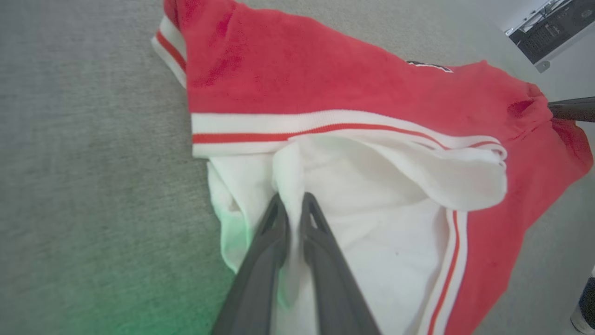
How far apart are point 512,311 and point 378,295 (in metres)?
0.125

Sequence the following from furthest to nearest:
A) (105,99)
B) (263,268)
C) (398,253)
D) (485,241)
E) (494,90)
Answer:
1. (494,90)
2. (485,241)
3. (398,253)
4. (105,99)
5. (263,268)

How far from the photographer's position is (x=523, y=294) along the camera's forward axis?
6.20 inches

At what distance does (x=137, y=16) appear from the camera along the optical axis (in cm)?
11.4

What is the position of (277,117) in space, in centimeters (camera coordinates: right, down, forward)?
(-1.0, -2.9, 11.1)

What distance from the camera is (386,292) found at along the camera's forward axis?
0.347 ft

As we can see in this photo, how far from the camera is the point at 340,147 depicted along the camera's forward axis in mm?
114

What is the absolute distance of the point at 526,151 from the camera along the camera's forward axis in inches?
7.93

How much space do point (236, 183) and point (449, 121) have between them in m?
0.165

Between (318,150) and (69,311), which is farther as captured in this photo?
(318,150)

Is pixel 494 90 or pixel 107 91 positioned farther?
pixel 494 90

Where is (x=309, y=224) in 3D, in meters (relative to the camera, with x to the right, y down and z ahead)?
(0.004, 0.017, 0.080)

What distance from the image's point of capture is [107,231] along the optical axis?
0.079m

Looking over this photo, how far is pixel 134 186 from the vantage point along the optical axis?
0.284ft

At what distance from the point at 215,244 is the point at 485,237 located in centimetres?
16.1

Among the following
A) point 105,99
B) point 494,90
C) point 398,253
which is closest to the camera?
point 105,99

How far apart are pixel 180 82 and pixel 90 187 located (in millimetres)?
60

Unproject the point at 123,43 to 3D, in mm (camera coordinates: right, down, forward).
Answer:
(-84, -64, 105)

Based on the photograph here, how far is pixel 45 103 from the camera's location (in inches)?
3.33

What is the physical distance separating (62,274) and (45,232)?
1.6 cm

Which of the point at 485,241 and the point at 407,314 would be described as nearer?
the point at 407,314

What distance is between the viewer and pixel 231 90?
0.104 metres

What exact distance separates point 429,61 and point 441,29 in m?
0.094
